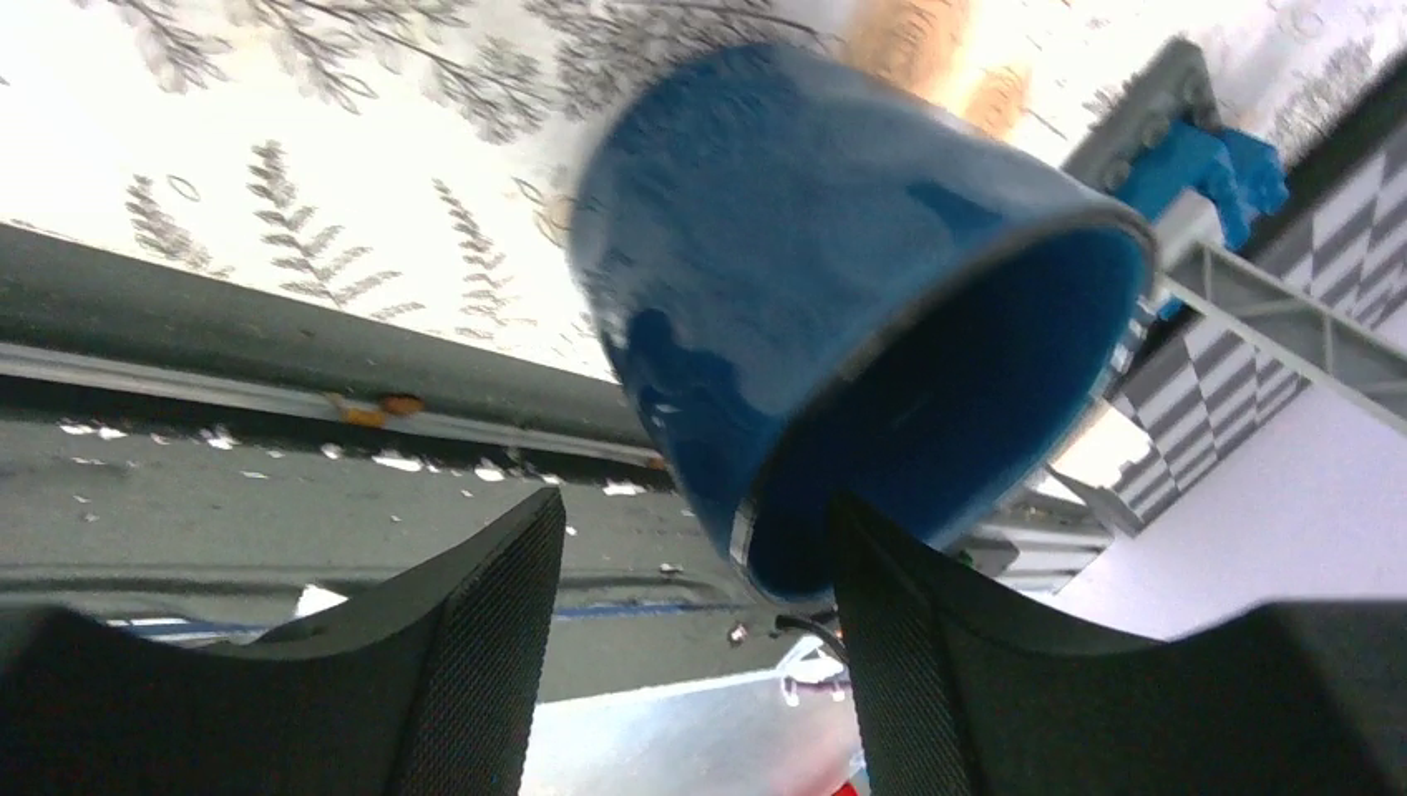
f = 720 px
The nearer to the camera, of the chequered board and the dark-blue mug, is the dark-blue mug.
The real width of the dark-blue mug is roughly 11.2 cm.
